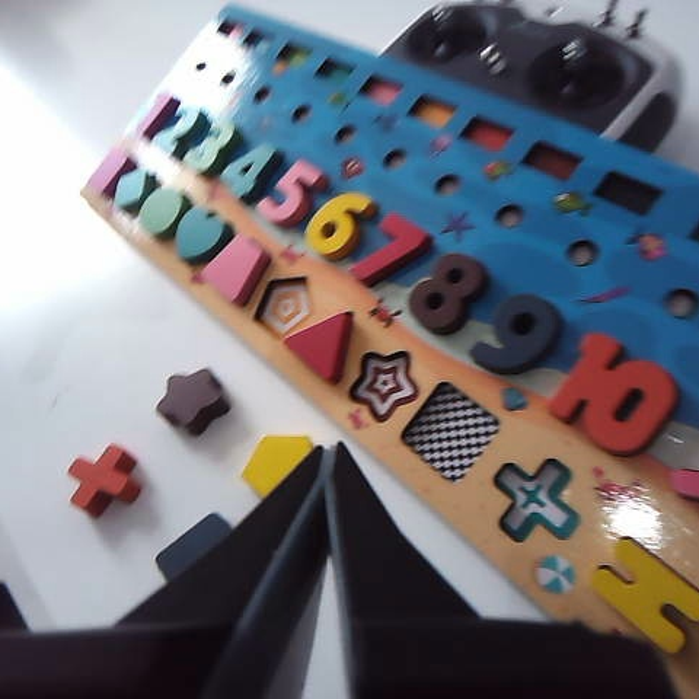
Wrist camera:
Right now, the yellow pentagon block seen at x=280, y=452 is 0.166 m from the gripper tips.
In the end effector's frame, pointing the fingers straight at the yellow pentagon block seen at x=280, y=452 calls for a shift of 0.031 m left and 0.088 m down.
